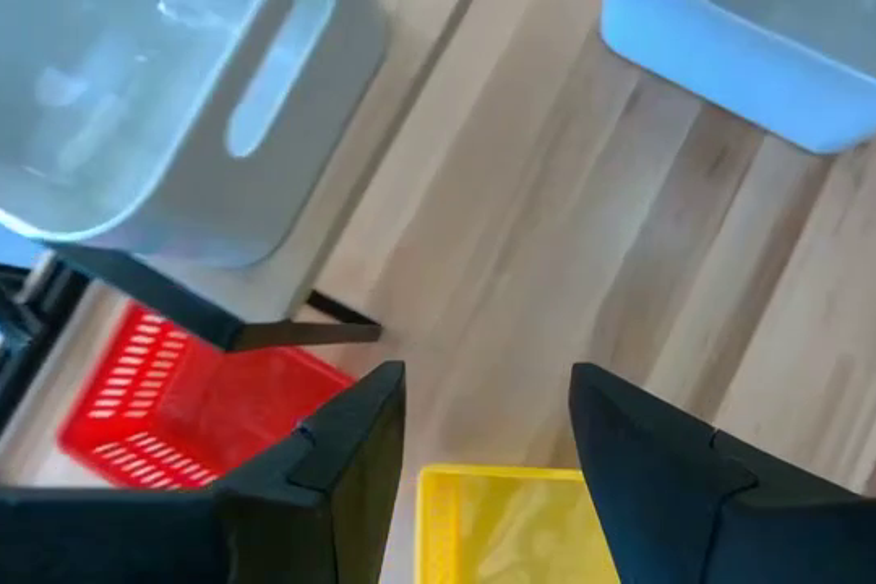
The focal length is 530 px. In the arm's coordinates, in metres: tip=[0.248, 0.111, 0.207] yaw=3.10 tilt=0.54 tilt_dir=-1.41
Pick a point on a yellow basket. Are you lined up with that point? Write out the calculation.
Yellow basket: at (508, 528)
Spot straight below the gripper: (510, 389)
Error right in the picture ≈ -0.003 m
Error up in the picture ≈ -0.082 m
Picture right, in the arm's axes = (cos(yaw), sin(yaw)) = (cos(3.10), sin(3.10)) = (-0.999, 0.042)
Picture up, in the arm's axes = (-sin(yaw), cos(yaw)) = (-0.042, -0.999)
Move = error right · picture right + error up · picture up = -0.003 · (-0.999, 0.042) + (-0.082) · (-0.042, -0.999) = (0.006, 0.082) m
New position = tip + move = (0.248, 0.111) + (0.006, 0.082) = (0.254, 0.193) m
Length of the move = √(0.006² + 0.082²) = 0.082 m
Lined up (within 0.02 m)? 0.082 ≥ 0.02, so no
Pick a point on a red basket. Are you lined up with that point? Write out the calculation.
Red basket: at (188, 406)
Spot straight below the gripper: (510, 389)
Error right in the picture ≈ -0.210 m
Error up in the picture ≈ -0.011 m
Picture right, in the arm's axes = (cos(yaw), sin(yaw)) = (cos(3.10), sin(3.10)) = (-0.999, 0.042)
Picture up, in the arm's axes = (-sin(yaw), cos(yaw)) = (-0.042, -0.999)
Move = error right · picture right + error up · picture up = -0.210 · (-0.999, 0.042) + (-0.011) · (-0.042, -0.999) = (0.210, 0.002) m
New position = tip + move = (0.248, 0.111) + (0.210, 0.002) = (0.458, 0.113) m
Length of the move = √(0.210² + 0.002²) = 0.210 m
Lined up (within 0.02 m)? 0.210 ≥ 0.02, so no
